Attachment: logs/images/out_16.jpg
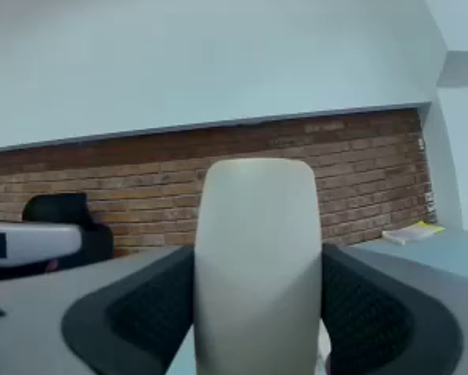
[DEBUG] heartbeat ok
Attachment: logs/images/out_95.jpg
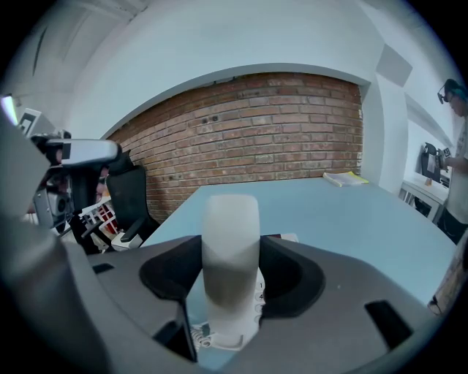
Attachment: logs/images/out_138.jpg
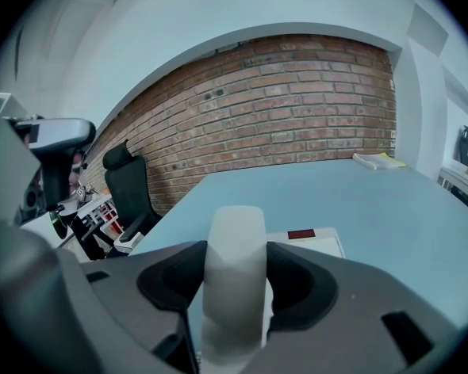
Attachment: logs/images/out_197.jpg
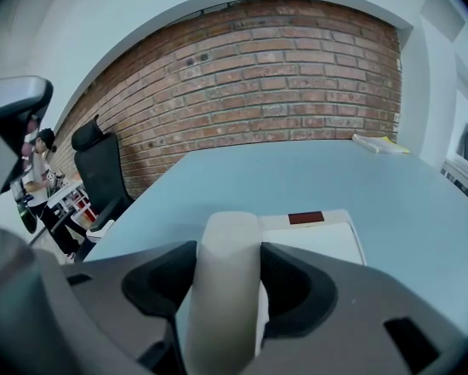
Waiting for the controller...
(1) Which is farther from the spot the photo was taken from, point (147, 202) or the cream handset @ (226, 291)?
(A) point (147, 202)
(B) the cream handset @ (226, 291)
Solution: A
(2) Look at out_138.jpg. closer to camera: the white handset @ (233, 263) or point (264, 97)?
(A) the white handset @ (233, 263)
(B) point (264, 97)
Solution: A
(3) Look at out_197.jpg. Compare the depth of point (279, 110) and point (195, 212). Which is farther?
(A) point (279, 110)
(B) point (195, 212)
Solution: A
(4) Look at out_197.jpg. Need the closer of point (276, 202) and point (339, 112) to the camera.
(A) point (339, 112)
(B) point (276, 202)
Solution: B
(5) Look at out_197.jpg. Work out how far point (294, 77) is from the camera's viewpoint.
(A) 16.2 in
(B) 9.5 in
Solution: A
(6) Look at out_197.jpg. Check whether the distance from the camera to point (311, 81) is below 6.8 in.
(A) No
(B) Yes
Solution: A
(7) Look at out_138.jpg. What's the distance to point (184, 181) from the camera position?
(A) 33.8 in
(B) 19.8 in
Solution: A
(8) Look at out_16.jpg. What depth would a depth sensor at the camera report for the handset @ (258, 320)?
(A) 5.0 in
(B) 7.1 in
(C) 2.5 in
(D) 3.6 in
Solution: D
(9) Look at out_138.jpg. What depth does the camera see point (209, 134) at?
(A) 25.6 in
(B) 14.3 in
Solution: A
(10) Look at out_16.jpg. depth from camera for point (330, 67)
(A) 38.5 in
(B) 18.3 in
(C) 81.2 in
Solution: A
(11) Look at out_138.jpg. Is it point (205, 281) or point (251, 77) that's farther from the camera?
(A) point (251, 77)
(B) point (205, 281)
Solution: A
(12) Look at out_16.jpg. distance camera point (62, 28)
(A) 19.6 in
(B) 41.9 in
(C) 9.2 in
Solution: B
